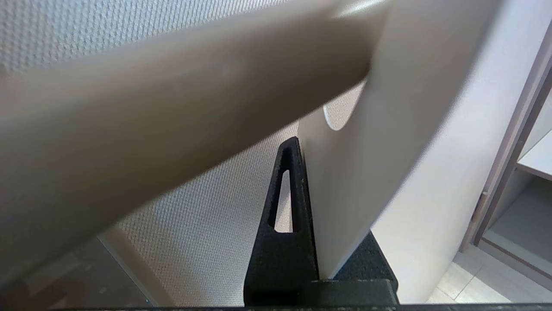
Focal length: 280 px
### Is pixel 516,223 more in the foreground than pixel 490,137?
No.

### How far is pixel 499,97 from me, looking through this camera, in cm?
55.8 centimeters.

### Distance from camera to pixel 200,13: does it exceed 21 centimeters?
No.

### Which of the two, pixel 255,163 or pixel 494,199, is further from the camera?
Pixel 494,199.

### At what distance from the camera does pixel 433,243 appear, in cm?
66.6 centimeters.

